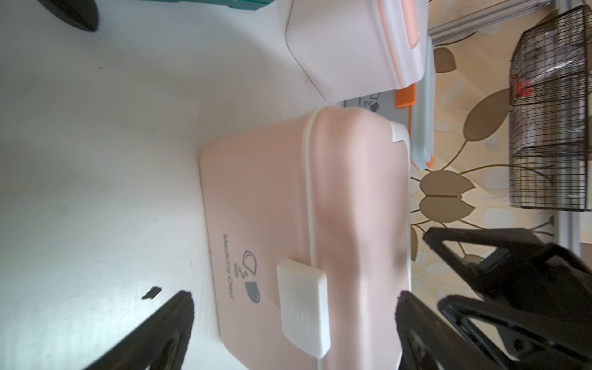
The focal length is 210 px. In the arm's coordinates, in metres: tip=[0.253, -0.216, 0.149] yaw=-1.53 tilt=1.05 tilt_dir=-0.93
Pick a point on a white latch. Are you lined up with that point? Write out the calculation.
White latch: pixel (302, 307)
Going straight down, the gripper lands at: (164, 253)
Offset right in the image ~ 0.028 m
Offset up in the image ~ -0.018 m
Image right, in the arm's axes = (cos(yaw), sin(yaw)) = (cos(-1.53), sin(-1.53)) = (0.041, -0.999)
Image up, in the arm's axes = (-sin(yaw), cos(yaw)) = (0.999, 0.041)
Move = offset right * image right + offset up * image up = 0.028 * (0.041, -0.999) + (-0.018) * (0.999, 0.041) = (-0.017, -0.029) m
Target = tip + move = (0.253, -0.216) + (-0.017, -0.029) = (0.236, -0.245) m
Distance to move = sqrt((-0.017)**2 + (-0.029)**2) = 0.034 m
Lined up (within 0.02 m)? 0.034 >= 0.02, so no
